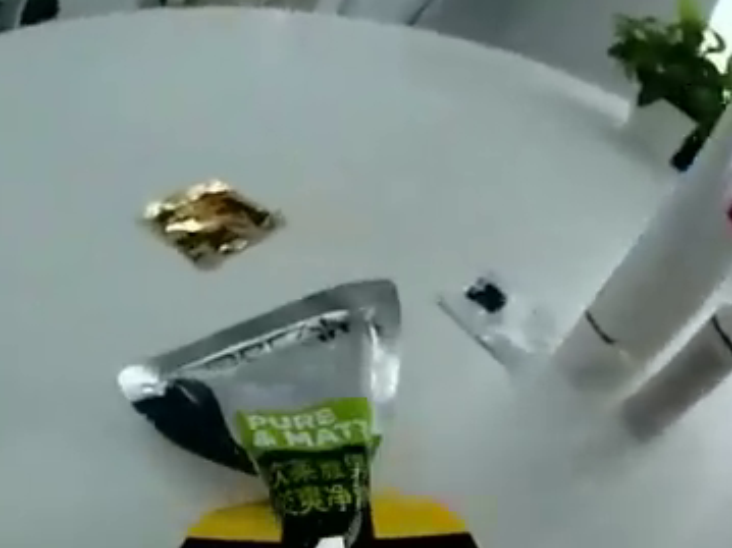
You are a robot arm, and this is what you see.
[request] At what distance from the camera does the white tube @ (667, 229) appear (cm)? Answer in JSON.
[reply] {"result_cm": 16.6}
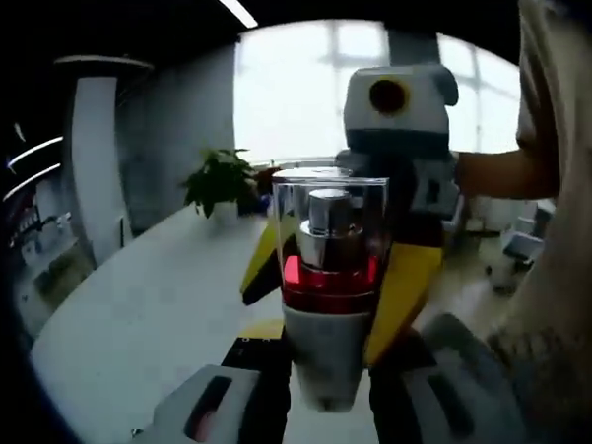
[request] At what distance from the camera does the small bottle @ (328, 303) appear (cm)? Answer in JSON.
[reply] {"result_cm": 6.9}
